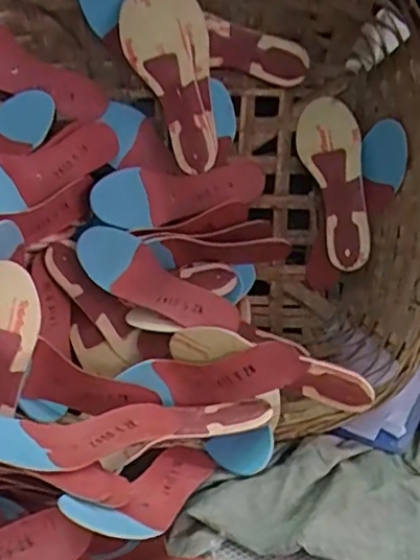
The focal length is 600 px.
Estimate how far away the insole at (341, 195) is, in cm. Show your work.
Endpoints: (324, 97), (340, 271)
True size ≈ 19.5 cm
Size in pixels = sqrt((340 - 324)^2 + (271 - 97)^2) = 175 px
Distance = focal length * true size / size in pixels = 600 * 19.5 / 175 = 66.9 cm
